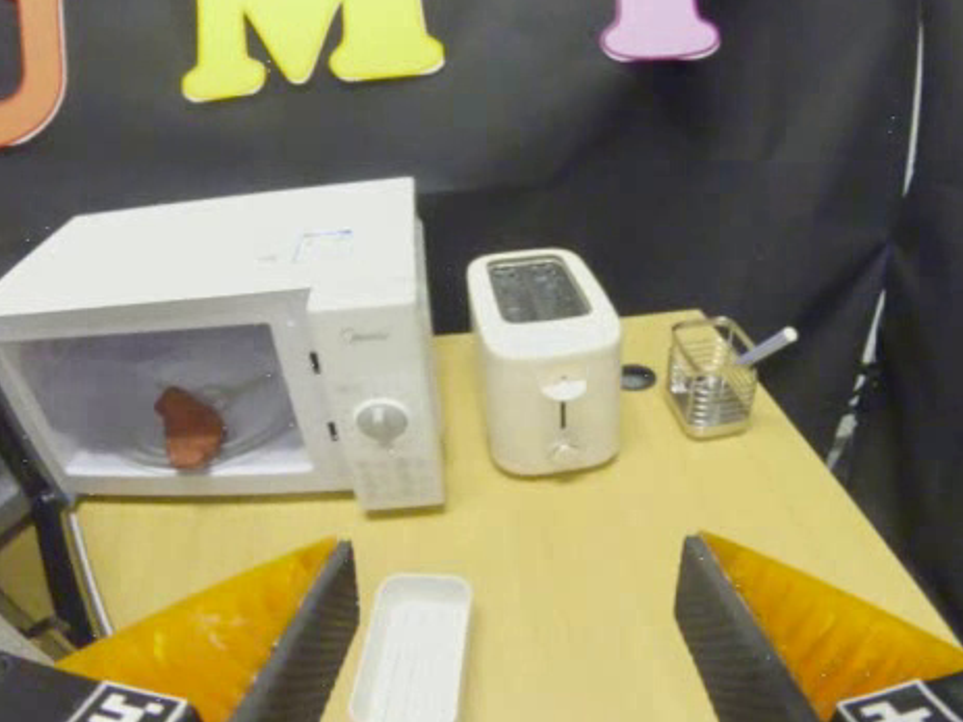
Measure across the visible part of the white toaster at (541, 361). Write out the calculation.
Real size ≈ 12.0 cm
Edges: (479, 369), (620, 352)
Size in the image = √((620 - 479)² + (369 - 352)²) = 142 px
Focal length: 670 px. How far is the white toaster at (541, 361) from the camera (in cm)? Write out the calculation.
Distance from the camera = focal length · real size / size in the image = 670 · 12.0 / 142 = 56.6 cm
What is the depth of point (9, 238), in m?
0.788
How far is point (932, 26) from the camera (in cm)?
77.0
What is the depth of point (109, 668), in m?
0.075
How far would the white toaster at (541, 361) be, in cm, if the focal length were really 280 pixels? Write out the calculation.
Distance from the camera = focal length · real size / size in the image = 280 · 12.0 / 142 = 23.7 cm
